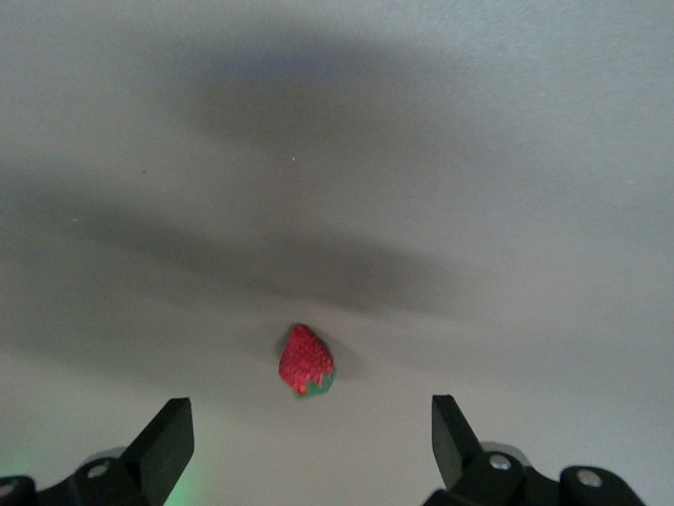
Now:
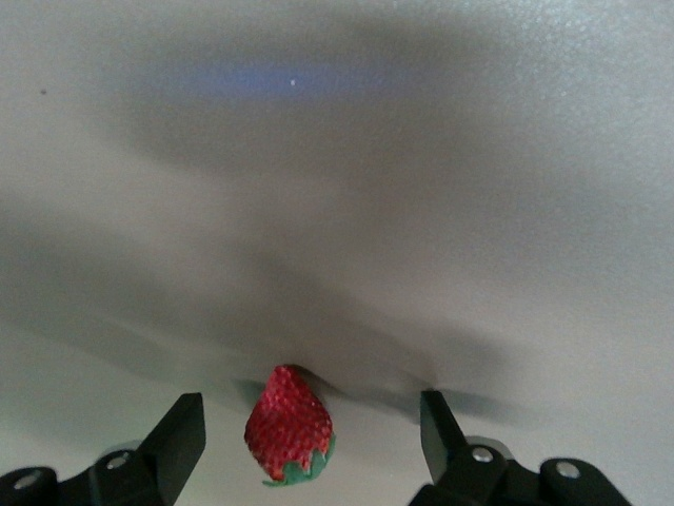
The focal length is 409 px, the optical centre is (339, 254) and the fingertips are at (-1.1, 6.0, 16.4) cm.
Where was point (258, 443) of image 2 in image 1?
[290, 373]
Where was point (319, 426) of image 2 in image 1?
[325, 359]
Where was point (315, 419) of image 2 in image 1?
[322, 355]
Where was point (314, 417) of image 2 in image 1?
[322, 355]
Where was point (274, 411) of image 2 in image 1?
[295, 353]
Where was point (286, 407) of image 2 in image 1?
[304, 350]
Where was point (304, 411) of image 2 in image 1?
[316, 351]
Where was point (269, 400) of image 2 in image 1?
[292, 346]
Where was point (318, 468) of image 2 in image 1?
[327, 385]
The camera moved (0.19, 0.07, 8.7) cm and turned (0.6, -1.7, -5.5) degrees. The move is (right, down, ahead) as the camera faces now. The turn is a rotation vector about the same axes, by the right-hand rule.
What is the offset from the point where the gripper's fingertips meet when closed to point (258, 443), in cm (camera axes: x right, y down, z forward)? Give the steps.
Match in image 1: (290, 373)
Lens distortion: small
With the camera's turn undone = (290, 373) rotated by (-0.6, 1.7, 5.5) degrees = (291, 373)
Parallax in y = 373 - 443 = -70 px
Pixels from centre = 373 - 254 = 119 px
Depth = (focal length * move down - pixels from centre * move ahead) / parallax = (409 * 0.07 - 119 * 8.7) / (-70) = (28.63 - 1035.3) / (-70) = -1006.67 / (-70) = 14.4 cm
Right of the camera = (x - centre x) * depth / focal length = (258 - 339) * 14.4 / 409 = -2.9 cm
Down from the camera = (y - centre y) * depth / focal length = (443 - 254) * 14.4 / 409 = 6.7 cm
From the fingertips = (right, down, depth) - fingertips = (-2.9, 6.7, 14.4) - (-1.1, 6.0, 16.4) = (-1.8, 0.7, -2.0) cm
Between the fingers? yes
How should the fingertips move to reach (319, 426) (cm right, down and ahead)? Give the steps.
Match in image 1: (325, 359)
Lens distortion: small
With the camera's turn undone = (325, 359) rotated by (-0.6, 1.7, 5.5) degrees = (327, 362)
Parallax in y = 362 - 426 = -64 px
Pixels from centre = 362 - 254 = 108 px
Depth = (focal length * move down - pixels from centre * move ahead) / parallax = (409 * 0.07 - 108 * 8.7) / (-64) = (28.63 - 939.6) / (-64) = -910.97 / (-64) = 14.2 cm
Right of the camera = (x - centre x) * depth / focal length = (319 - 339) * 14.2 / 409 = -0.7 cm
Down from the camera = (y - centre y) * depth / focal length = (426 - 254) * 14.2 / 409 = 6.0 cm
From the fingertips = (right, down, depth) - fingertips = (-0.7, 6.0, 14.2) - (-1.1, 6.0, 16.4) = (0.4, 0.0, -2.2) cm
Between the fingers? yes
